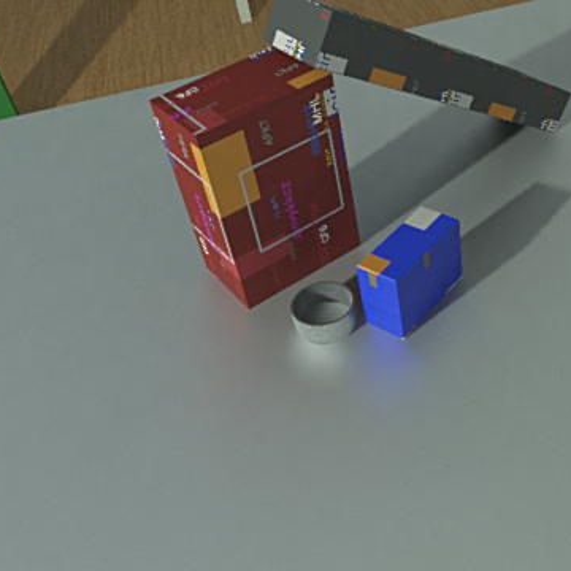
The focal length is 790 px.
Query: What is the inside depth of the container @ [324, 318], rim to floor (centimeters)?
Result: 1.6 cm
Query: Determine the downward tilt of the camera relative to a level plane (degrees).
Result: 40°
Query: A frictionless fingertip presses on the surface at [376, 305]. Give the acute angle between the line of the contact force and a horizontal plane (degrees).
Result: 0°
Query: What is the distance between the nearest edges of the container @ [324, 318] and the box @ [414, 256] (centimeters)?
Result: 0.5 cm
